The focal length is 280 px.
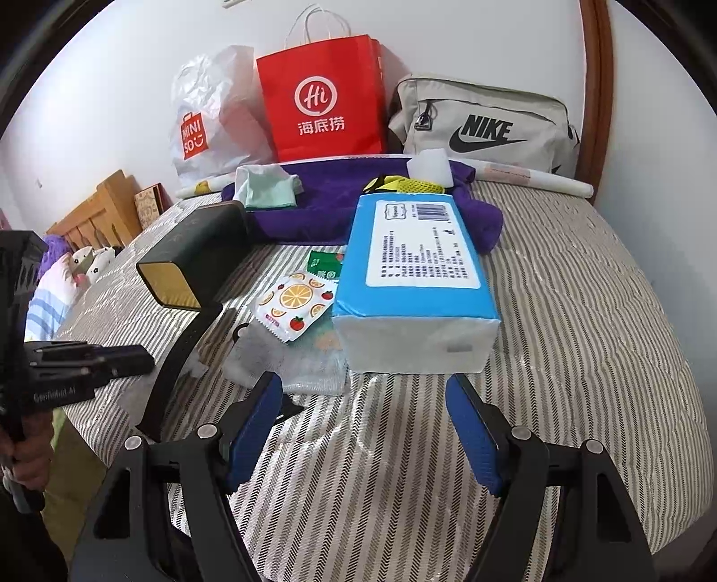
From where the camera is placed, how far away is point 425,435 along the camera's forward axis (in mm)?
146

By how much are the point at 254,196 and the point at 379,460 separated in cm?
32.9

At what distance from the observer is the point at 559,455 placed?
61mm

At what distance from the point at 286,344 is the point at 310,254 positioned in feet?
0.38

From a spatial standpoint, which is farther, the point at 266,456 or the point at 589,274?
the point at 589,274

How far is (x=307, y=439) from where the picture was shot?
5.90 inches

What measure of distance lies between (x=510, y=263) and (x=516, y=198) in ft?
0.61

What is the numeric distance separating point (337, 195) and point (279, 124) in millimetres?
264

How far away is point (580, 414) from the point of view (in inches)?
5.24

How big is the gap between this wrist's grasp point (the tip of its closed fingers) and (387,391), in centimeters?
4.5

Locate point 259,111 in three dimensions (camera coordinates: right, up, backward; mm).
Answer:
(-234, 428, -470)

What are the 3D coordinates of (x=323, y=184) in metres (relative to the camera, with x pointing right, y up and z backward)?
(-0.067, 0.196, -0.420)

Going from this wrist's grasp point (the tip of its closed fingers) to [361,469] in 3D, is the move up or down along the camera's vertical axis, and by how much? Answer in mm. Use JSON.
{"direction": "down", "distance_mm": 56}

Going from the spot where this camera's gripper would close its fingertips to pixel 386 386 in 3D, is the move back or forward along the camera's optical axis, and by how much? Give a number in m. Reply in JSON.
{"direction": "forward", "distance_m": 0.041}

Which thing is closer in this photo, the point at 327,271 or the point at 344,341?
the point at 344,341

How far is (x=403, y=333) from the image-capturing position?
141 millimetres

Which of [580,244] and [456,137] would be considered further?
[456,137]

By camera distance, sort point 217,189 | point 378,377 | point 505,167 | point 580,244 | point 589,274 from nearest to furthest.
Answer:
point 378,377 → point 589,274 → point 580,244 → point 505,167 → point 217,189

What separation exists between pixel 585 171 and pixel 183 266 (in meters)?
0.79

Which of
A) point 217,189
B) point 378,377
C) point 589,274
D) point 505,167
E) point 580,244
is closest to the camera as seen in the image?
point 378,377

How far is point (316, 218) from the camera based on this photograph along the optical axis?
10.89 inches

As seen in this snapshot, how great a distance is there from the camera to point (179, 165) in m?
0.48

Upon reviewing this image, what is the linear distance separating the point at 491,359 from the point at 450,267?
0.07m

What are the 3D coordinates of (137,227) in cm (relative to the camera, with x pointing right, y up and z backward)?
(-86.9, 29.5, -75.7)

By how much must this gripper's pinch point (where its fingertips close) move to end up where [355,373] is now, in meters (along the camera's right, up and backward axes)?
(-0.007, -0.009, -0.050)

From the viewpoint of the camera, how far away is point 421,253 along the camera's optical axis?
16.6 cm

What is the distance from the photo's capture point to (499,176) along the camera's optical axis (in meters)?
0.39
